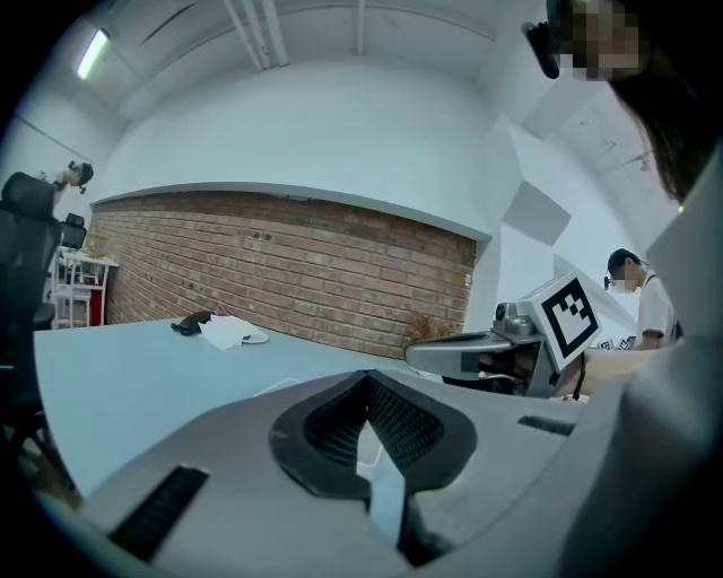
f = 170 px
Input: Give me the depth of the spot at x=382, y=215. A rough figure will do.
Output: 80cm
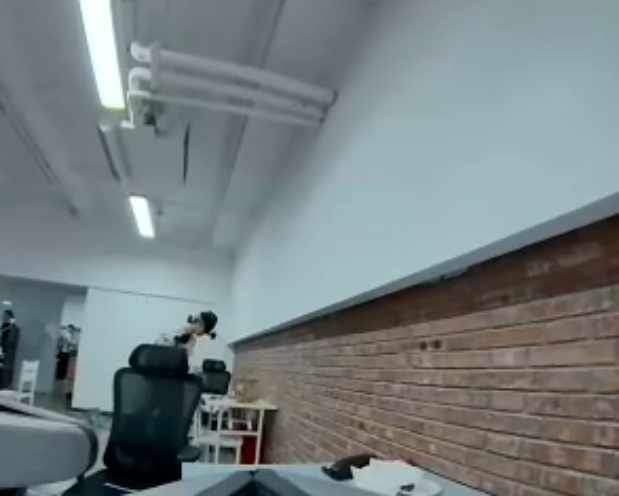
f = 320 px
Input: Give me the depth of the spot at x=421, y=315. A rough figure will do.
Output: 118cm
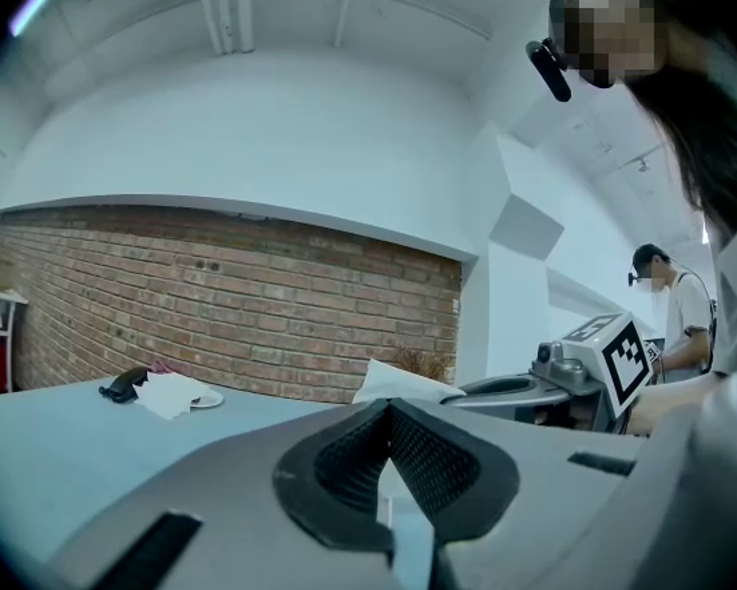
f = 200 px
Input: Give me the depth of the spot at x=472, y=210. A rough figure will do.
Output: 84cm
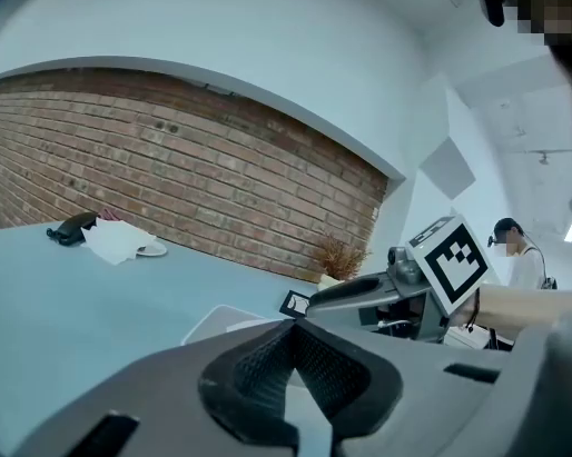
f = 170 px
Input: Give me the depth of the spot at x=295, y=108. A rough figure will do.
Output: 58cm
